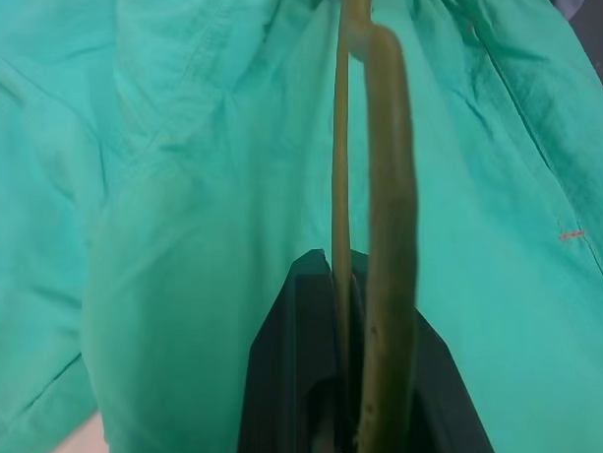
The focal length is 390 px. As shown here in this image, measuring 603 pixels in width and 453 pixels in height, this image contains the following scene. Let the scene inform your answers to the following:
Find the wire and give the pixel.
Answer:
(385, 186)

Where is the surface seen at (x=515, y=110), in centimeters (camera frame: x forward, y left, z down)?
(18.3, -10.2, -5.5)

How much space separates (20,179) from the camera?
0.173m

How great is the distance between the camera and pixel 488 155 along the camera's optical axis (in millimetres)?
175

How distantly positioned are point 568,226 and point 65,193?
21.2cm

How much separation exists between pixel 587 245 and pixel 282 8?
0.176 m

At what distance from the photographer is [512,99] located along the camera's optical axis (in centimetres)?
18.6

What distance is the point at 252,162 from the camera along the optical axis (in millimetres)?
161

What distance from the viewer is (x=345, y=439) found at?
2.48 inches

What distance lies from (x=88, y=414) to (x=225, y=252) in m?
0.074

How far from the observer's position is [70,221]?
6.40 inches

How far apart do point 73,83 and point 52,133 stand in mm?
28

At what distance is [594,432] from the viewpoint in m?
0.122

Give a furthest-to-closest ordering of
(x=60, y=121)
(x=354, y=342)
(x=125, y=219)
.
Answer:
(x=60, y=121) > (x=125, y=219) > (x=354, y=342)

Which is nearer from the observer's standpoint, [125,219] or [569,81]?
[125,219]

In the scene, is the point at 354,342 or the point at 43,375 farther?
the point at 43,375

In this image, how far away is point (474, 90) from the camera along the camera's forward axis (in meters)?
0.197

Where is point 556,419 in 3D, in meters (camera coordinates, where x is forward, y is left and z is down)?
(0.125, -0.083, 0.063)
